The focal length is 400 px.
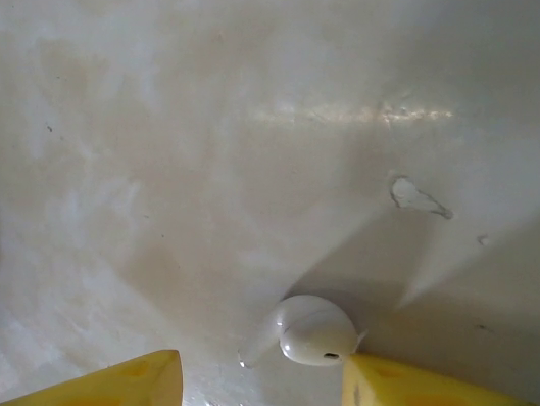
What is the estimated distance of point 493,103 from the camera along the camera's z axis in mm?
67

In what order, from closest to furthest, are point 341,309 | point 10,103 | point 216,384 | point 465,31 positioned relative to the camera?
1. point 465,31
2. point 341,309
3. point 216,384
4. point 10,103

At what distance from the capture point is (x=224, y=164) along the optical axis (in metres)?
0.097

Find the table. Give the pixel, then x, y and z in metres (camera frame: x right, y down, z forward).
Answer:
(189, 121), at (-0.020, -0.020, 0.100)

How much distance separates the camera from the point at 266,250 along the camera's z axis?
3.78 inches

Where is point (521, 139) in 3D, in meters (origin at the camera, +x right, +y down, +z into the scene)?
(0.041, -0.010, 0.066)

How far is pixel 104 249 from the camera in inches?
5.05

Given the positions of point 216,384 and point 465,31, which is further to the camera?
point 216,384

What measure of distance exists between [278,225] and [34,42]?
9.9 centimetres

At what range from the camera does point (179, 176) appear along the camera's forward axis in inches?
4.14

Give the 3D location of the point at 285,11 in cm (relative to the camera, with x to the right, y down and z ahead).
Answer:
(0.3, -3.8, 8.2)

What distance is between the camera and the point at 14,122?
0.139 metres

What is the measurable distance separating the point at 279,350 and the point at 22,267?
0.118 meters

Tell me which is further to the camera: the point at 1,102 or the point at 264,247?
the point at 1,102

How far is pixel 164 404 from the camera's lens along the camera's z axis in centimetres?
7.7

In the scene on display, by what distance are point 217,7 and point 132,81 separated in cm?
3.2

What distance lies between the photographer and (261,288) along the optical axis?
9.9 cm
